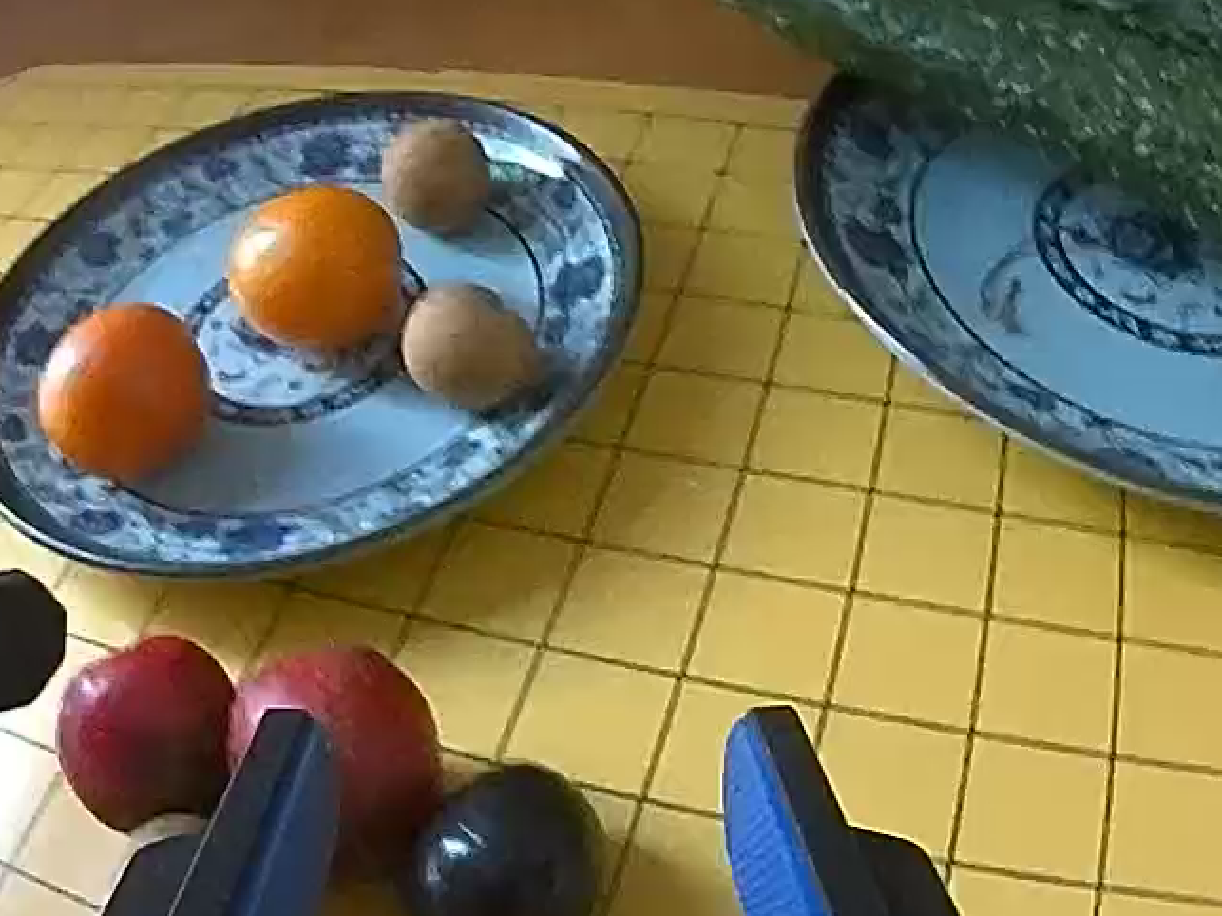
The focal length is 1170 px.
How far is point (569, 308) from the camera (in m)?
0.234
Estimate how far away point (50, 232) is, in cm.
26.4
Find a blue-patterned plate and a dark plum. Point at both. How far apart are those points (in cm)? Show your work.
Blue-patterned plate: pixel (574, 322), depth ≈ 23.1 cm
Dark plum: pixel (504, 859), depth ≈ 14.0 cm
Offset in the image plane ≈ 7.7 cm
Depth offset = 23.1 − 14.0 = 9.1 cm
Distance = √(offset in the image plane² + depth offset²) = √(7.7² + 9.1²) = 11.9 cm
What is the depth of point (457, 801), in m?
0.148
